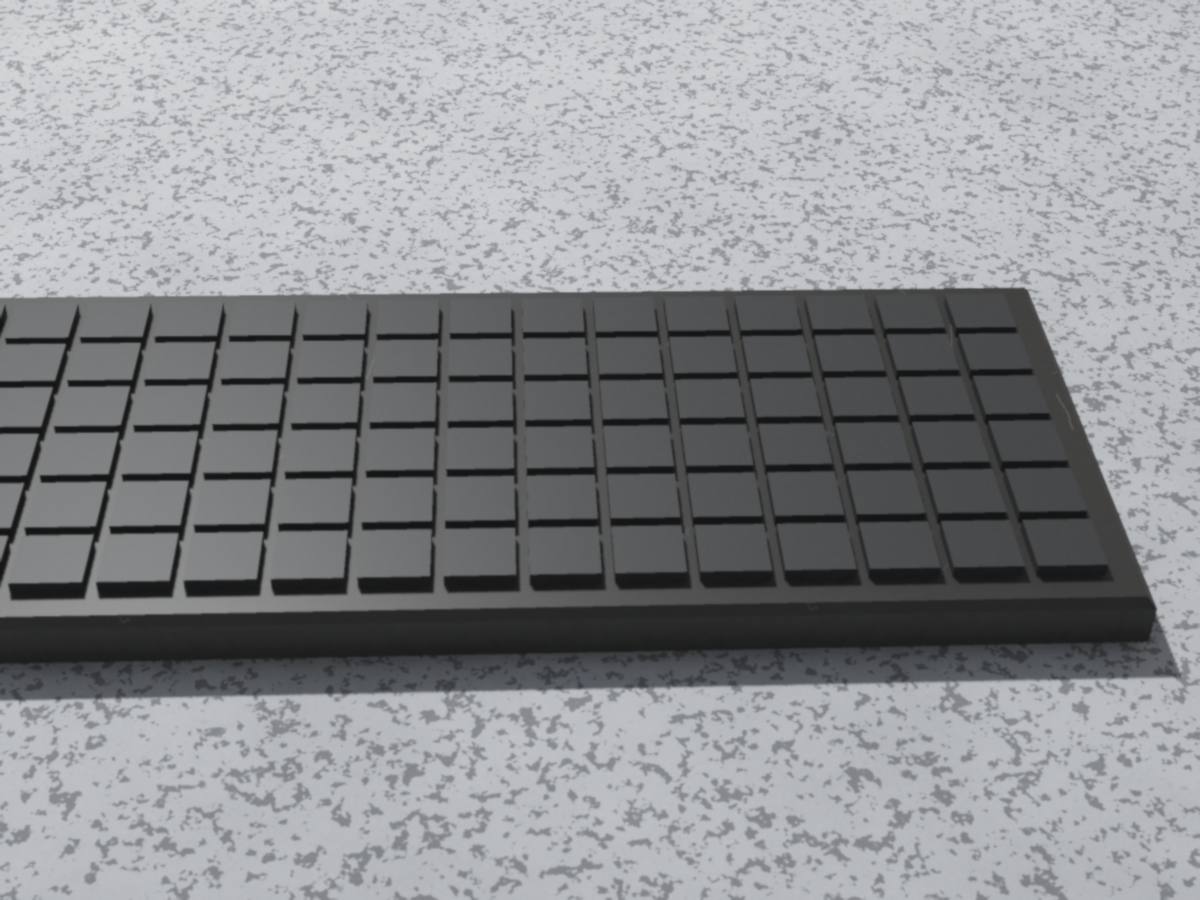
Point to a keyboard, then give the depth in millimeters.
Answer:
[547, 476], 455 millimeters

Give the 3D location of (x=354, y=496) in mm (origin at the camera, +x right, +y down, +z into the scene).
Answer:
(-58, 11, 452)

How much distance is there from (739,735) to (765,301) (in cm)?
14.5

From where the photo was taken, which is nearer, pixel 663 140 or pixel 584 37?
pixel 663 140

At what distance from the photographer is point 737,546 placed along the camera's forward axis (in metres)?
0.436

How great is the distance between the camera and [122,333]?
498mm

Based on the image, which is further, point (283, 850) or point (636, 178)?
point (636, 178)

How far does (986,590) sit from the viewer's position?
43.0cm

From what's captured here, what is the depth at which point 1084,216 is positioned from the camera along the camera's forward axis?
587 mm

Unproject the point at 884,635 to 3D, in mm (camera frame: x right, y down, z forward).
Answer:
(63, 41, 431)

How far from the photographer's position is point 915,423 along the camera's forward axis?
47.4cm

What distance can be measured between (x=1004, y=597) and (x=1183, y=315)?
0.510 feet

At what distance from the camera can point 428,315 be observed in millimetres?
507

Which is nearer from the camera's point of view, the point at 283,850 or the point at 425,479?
the point at 283,850

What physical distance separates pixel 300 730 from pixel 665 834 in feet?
0.269

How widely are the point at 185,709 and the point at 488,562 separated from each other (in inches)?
2.87

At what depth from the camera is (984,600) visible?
0.428 metres

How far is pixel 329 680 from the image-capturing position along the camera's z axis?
42.4 cm
